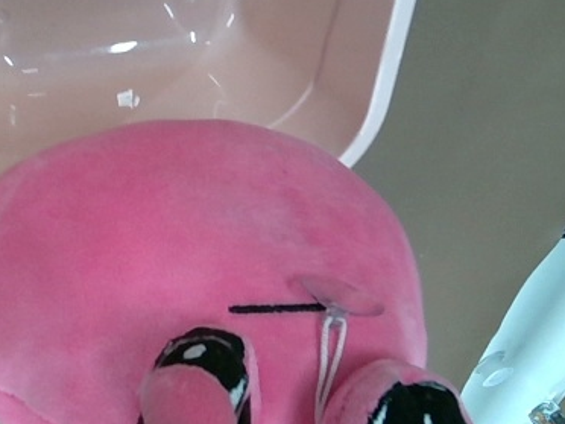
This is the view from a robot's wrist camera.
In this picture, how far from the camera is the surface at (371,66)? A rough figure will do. 30 cm
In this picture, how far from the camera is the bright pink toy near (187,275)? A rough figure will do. 18 cm
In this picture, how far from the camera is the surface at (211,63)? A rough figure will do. 40 cm
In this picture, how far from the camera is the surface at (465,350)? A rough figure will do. 93 cm
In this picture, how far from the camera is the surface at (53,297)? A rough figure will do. 18 cm
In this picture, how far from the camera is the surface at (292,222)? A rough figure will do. 20 cm
